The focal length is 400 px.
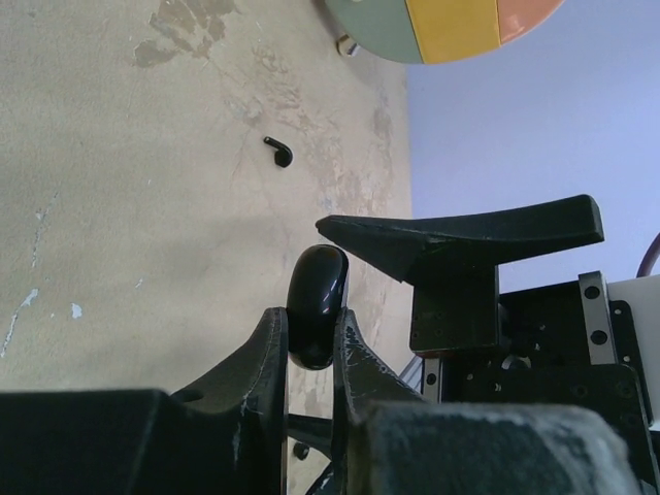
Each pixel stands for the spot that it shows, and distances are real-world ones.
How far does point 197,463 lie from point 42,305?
0.181m

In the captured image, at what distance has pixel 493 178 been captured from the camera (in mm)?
702

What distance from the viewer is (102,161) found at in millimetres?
208

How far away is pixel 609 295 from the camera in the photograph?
172 millimetres

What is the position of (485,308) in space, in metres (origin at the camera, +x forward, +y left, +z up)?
(0.194, -0.073, -0.028)

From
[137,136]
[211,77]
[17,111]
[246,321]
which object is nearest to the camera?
[17,111]

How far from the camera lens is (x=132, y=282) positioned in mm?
224

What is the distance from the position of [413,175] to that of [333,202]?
352 mm

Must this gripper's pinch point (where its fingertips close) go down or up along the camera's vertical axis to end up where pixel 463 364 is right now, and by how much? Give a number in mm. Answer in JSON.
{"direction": "down", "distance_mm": 33}

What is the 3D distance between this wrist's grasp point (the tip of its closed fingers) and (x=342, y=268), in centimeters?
2.1

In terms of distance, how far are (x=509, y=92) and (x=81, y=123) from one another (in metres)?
0.672

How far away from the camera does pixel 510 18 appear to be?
0.380 meters

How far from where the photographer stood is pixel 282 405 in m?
0.092

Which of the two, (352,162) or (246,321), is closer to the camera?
(246,321)

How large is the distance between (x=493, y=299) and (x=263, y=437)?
6.04 inches

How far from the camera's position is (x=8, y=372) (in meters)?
0.170

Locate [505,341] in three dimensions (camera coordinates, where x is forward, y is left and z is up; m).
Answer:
(0.189, -0.081, -0.043)

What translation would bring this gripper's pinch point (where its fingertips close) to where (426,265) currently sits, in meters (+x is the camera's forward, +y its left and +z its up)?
(0.054, -0.054, 0.018)

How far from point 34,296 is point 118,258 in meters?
0.044

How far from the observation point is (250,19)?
12.55 inches

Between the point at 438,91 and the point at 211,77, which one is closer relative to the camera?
the point at 211,77

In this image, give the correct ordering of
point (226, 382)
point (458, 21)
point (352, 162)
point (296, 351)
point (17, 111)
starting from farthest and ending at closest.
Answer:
point (352, 162) → point (458, 21) → point (17, 111) → point (296, 351) → point (226, 382)

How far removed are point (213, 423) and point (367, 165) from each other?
52.7cm

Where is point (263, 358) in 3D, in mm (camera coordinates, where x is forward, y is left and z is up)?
(95, 17, -26)

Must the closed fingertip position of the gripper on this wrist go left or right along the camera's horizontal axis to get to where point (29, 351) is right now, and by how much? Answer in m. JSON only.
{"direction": "left", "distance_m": 0.128}

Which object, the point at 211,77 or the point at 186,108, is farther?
the point at 211,77

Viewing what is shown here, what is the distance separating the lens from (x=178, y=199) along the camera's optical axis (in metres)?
0.254
